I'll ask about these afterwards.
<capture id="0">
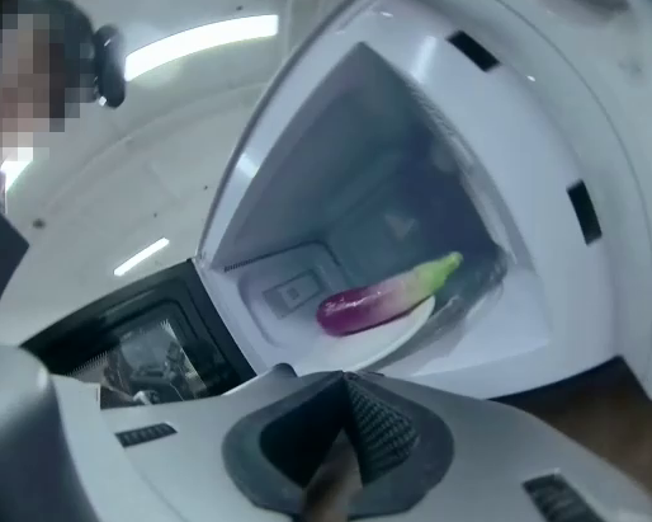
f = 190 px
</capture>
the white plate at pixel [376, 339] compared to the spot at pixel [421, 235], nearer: white plate at pixel [376, 339]
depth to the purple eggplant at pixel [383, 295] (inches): 6.2
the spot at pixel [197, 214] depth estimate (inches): 139.0
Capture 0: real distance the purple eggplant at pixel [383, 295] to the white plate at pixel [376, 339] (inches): 1.5
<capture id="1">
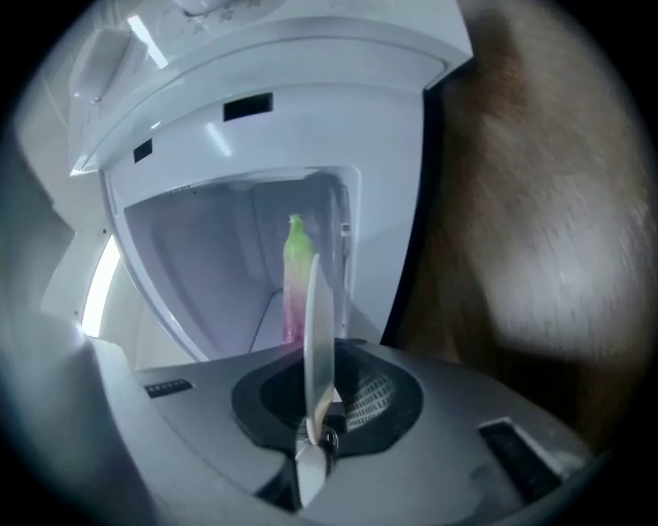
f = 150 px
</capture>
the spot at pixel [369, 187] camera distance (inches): 2.6
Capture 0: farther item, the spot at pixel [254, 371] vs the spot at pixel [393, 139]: spot at pixel [254, 371]
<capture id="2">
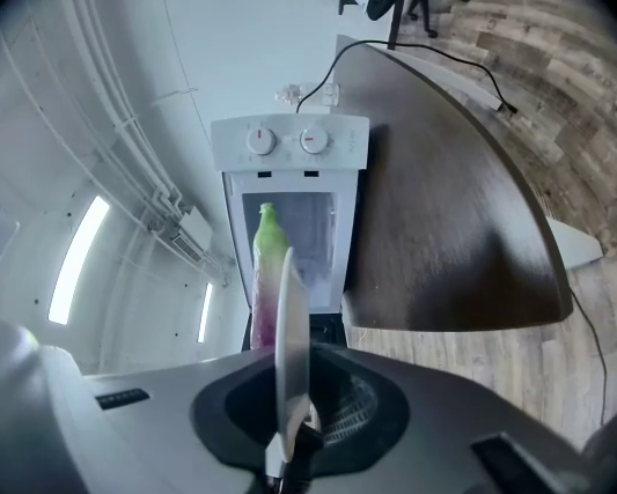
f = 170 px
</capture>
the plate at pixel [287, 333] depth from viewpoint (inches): 3.5
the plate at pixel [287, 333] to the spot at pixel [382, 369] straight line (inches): 2.0
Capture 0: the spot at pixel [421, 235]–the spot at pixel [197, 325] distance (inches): 14.3
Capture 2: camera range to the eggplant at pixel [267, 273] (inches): 4.9
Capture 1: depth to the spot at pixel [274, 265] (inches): 14.7
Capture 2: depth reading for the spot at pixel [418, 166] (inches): 5.9
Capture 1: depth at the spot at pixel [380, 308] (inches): 4.1
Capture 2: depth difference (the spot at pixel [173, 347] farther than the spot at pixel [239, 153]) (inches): 92.7
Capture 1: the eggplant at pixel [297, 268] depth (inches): 4.8
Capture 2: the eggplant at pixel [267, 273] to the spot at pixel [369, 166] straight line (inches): 9.9
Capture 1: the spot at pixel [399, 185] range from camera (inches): 2.6
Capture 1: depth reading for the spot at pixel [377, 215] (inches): 2.9
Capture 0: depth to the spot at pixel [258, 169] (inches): 5.1
